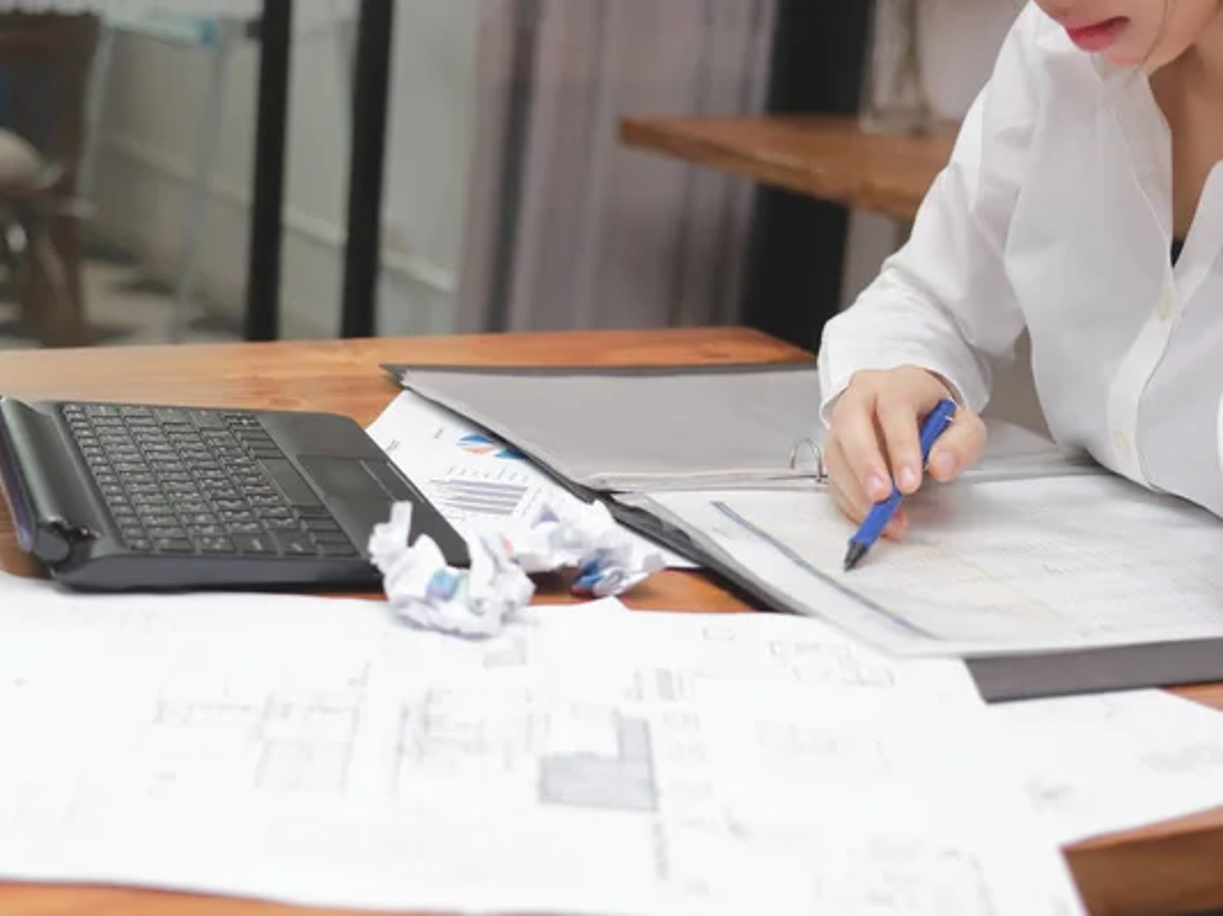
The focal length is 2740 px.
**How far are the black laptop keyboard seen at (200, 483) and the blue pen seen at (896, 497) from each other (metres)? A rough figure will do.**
Going straight from the black laptop keyboard seen at (200, 483) to the blue pen seen at (896, 497) covers 0.4 m.

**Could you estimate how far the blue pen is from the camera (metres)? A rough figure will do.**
From where the picture was taken, the blue pen is about 1.5 m away.

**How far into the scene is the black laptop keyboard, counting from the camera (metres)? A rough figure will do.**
From the viewpoint of this photo, the black laptop keyboard is 1.5 m away.

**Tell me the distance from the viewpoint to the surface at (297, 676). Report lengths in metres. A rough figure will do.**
The range from the camera to the surface at (297, 676) is 1.3 m.

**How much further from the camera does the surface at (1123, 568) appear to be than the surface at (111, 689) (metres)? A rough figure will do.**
The distance from the camera to the surface at (1123, 568) exceeds that to the surface at (111, 689) by 0.2 m.

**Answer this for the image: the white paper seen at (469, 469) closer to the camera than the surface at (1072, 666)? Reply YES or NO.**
NO

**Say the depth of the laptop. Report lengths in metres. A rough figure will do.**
The laptop lies at roughly 1.5 m from the camera.

